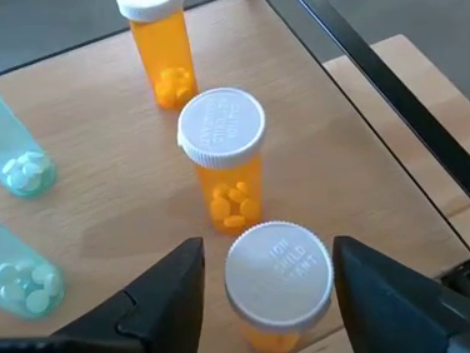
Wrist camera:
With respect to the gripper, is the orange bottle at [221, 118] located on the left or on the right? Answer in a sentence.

Relative to the gripper, the orange bottle at [221, 118] is on the left.

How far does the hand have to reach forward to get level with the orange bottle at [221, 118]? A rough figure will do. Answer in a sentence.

In the pointing direction, the distance still to close between the jaws and the orange bottle at [221, 118] is 3 centimeters.

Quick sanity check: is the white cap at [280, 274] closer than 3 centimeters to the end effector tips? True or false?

true

